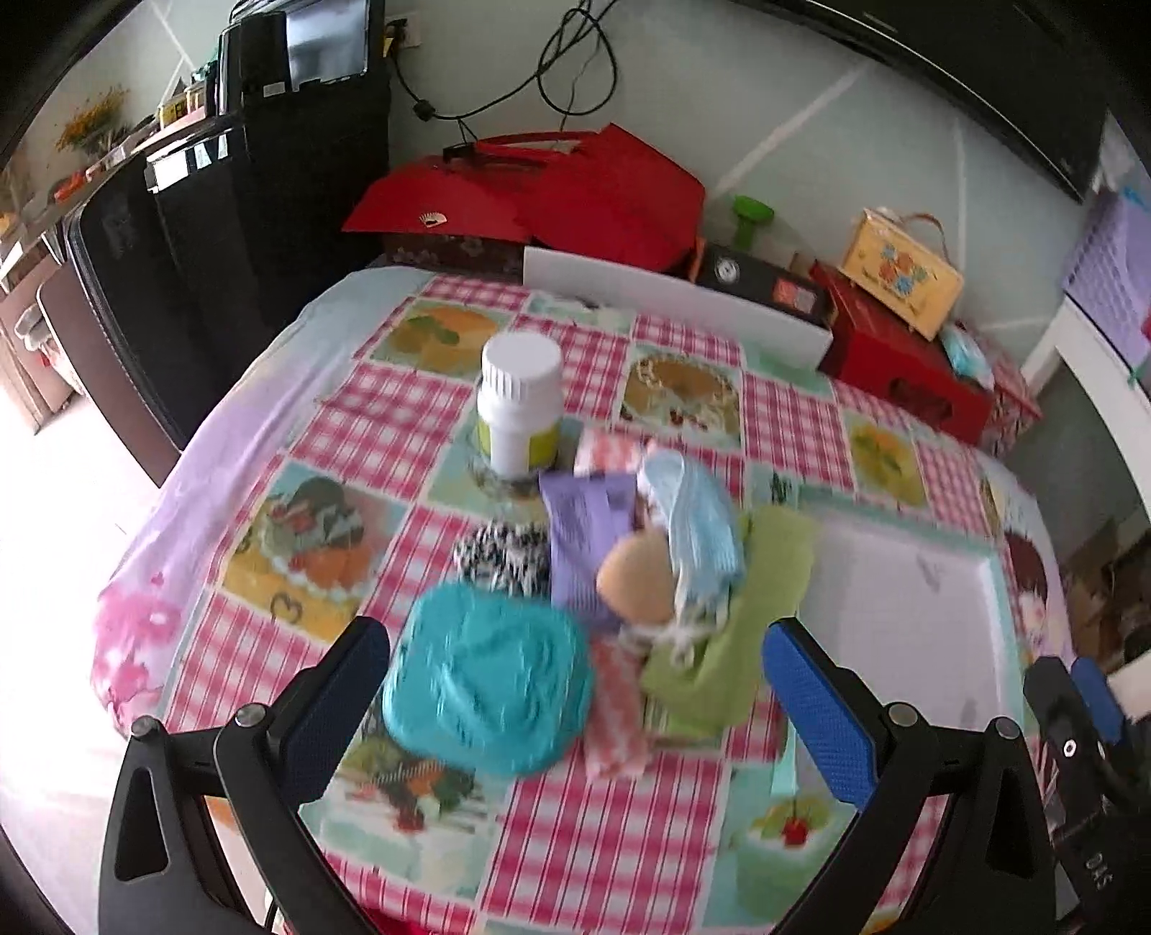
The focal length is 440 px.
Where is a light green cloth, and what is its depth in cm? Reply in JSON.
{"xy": [713, 696], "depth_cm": 20.7}
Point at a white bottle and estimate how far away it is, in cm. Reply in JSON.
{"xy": [521, 390], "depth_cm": 24.9}
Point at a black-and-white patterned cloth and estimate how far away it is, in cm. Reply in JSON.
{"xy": [501, 557], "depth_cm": 25.1}
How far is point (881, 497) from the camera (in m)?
0.353
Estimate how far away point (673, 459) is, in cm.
22.5
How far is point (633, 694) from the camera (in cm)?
21.6
